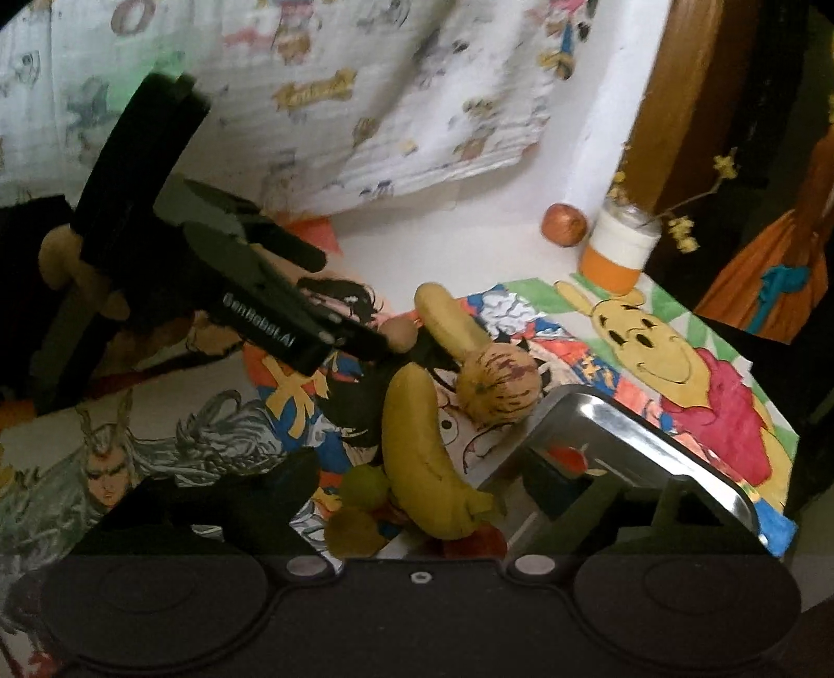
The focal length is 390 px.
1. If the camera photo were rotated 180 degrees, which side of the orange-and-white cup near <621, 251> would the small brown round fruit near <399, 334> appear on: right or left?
Right.
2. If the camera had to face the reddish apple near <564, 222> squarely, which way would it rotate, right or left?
Right.
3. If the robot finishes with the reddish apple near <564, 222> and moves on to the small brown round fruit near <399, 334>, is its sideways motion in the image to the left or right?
Left.
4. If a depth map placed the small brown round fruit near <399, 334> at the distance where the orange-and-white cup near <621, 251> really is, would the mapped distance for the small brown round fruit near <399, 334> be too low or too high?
Too high.
